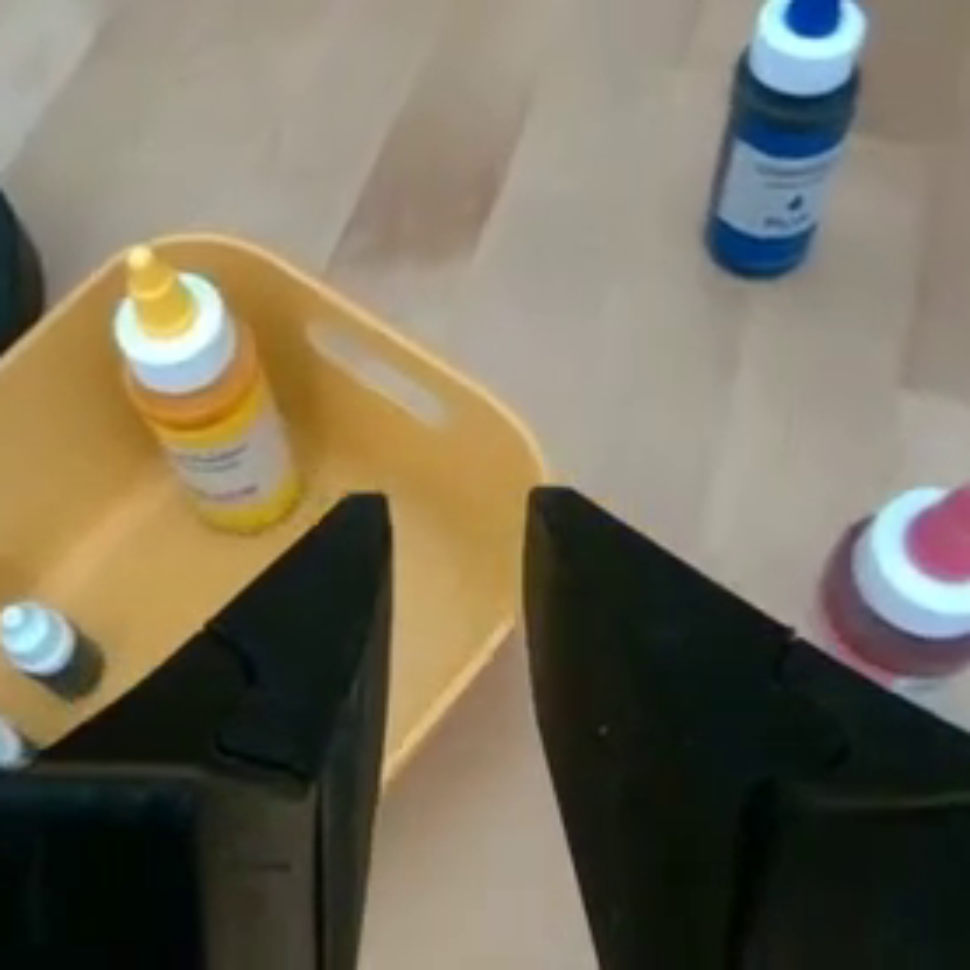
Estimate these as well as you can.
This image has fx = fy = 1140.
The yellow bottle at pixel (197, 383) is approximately three centimetres in width.
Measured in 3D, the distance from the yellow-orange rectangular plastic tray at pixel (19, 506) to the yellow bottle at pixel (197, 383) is eight centimetres.
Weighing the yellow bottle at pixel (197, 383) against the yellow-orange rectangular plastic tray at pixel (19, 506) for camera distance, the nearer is the yellow bottle.
